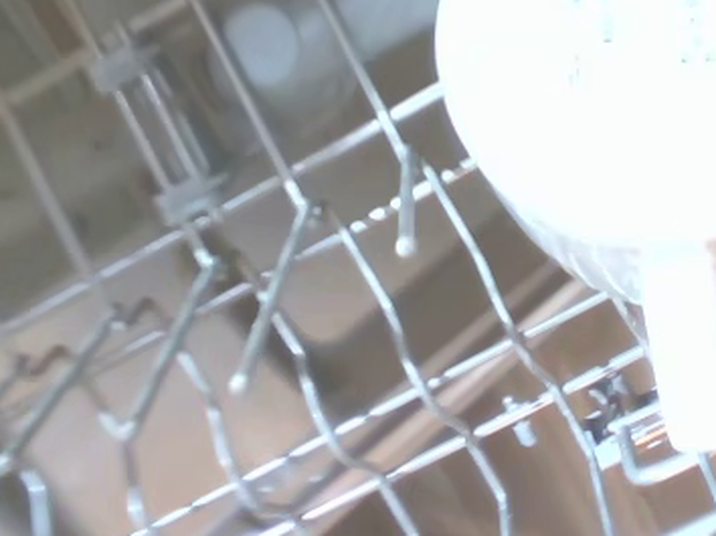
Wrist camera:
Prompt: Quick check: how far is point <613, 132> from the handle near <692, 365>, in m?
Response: 0.054m

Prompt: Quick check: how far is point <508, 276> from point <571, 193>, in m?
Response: 0.136m

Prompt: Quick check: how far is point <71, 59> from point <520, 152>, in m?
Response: 0.182m

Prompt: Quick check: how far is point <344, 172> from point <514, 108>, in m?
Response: 0.134m

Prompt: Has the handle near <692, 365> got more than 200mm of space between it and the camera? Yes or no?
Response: Yes

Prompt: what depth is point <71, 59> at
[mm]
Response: 378mm

